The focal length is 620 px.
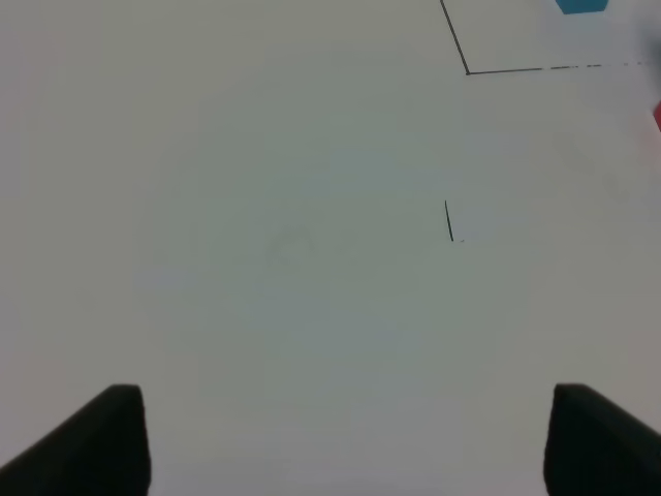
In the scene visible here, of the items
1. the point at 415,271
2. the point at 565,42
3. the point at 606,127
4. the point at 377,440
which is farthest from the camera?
the point at 565,42

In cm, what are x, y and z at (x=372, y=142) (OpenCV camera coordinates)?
(2.8, -8.6, 48.8)

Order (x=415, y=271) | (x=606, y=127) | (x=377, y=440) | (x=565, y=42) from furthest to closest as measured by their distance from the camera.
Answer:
(x=565, y=42) → (x=606, y=127) → (x=415, y=271) → (x=377, y=440)

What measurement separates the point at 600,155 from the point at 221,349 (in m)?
0.32

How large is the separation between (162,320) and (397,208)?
178 millimetres

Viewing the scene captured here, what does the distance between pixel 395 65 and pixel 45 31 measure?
0.31 m

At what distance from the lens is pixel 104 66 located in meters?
0.53

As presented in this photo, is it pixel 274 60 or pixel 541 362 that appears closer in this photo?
pixel 541 362

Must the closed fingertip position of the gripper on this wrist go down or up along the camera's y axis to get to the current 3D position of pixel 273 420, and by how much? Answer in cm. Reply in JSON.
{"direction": "down", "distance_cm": 6.3}

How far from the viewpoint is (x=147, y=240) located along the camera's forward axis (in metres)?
0.42

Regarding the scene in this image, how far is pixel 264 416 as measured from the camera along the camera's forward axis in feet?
1.15

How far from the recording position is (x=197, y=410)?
1.150 feet

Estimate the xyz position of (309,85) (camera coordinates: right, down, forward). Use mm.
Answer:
(-23, -140, 528)

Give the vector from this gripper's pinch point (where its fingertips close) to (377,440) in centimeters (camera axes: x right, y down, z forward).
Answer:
(1.9, 7.3, 22.0)

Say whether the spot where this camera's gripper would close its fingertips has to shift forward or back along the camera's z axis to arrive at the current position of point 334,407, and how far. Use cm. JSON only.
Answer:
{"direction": "forward", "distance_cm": 23.1}

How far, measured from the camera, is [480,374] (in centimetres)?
37.0

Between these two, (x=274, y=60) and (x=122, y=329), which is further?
(x=274, y=60)

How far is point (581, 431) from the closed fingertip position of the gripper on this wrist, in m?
0.04

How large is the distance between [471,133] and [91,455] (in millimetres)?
440

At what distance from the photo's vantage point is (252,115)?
0.50m

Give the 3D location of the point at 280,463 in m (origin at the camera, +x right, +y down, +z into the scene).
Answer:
(-0.030, 0.112, 0.334)

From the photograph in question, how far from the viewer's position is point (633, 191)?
0.46 metres

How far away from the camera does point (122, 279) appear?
402mm

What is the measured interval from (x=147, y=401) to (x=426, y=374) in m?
0.16

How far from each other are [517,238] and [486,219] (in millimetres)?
25

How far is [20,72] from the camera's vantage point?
52.6 centimetres

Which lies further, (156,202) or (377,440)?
(156,202)
